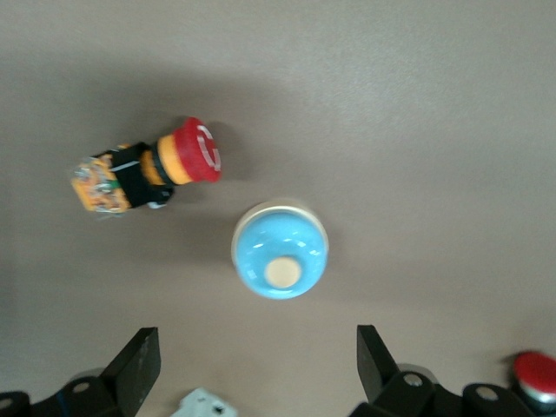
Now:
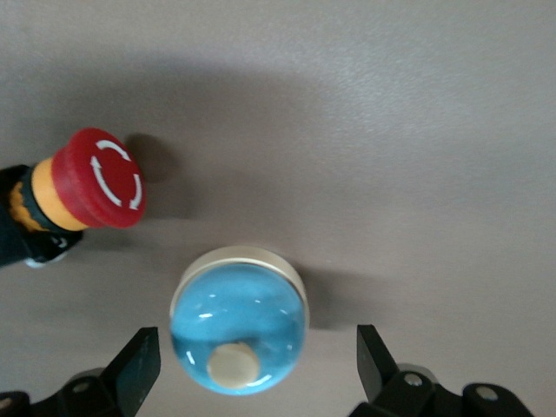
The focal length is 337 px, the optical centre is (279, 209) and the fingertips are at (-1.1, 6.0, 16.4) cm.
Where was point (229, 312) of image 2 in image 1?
[279, 239]
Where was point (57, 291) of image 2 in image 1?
[152, 231]
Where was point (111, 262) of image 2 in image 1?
[190, 211]
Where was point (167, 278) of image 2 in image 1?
[228, 222]
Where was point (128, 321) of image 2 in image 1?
[198, 253]
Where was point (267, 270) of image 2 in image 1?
[302, 215]
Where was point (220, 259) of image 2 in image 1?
[270, 207]
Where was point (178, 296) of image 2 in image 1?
[241, 231]
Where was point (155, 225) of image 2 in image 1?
[222, 184]
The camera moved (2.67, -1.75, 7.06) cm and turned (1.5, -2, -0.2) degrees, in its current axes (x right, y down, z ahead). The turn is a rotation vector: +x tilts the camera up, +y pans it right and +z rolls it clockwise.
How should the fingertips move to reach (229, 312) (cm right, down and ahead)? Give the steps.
Same point in image 1: (279, 239)
Lens distortion: small
With the camera's turn undone = (279, 239) rotated by (-1.5, 2, 0.2) degrees = (291, 248)
Parallax in y = 248 − 312 = -64 px
Pixels from centre = 248 − 209 = 39 px
Depth = (focal length × move down − pixels from centre × move ahead) / parallax = (337 × (-1.75) − 39 × 7.06) / (-64) = (-589.75 − 275.34) / (-64) = -865.09 / (-64) = 13.5 cm
Right of the camera = (x − centre x) × depth / focal length = (229 − 279) × 13.5 / 337 = -2.0 cm
Down from the camera = (y − centre y) × depth / focal length = (312 − 209) × 13.5 / 337 = 4.1 cm
From the fingertips = (right, down, depth) − fingertips = (-2.0, 4.1, 13.5) − (-1.1, 6.0, 16.4) = (-0.9, -1.9, -2.9) cm
Between the fingers? no
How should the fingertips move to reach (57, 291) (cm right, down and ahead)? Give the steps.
Same point in image 1: (152, 231)
Lens distortion: small
With the camera's turn undone = (152, 231) rotated by (-1.5, 2, 0.2) degrees = (165, 239)
Parallax in x = 165 − 57 = 108 px
Pixels from centre = 165 − 279 = -114 px
Depth = (focal length × move right − pixels from centre × move ahead) / parallax = (337 × 2.67 − (-114) × 7.06) / 108 = (899.79 − (-804.84)) / 108 = 1704.63 / 108 = 15.8 cm
Right of the camera ≈ -10.6 cm
Down from the camera ≈ 3.8 cm
From the fingertips = (right, down, depth) − fingertips = (-10.6, 3.8, 15.8) − (-1.1, 6.0, 16.4) = (-9.5, -2.2, -0.6) cm
Between the fingers? no
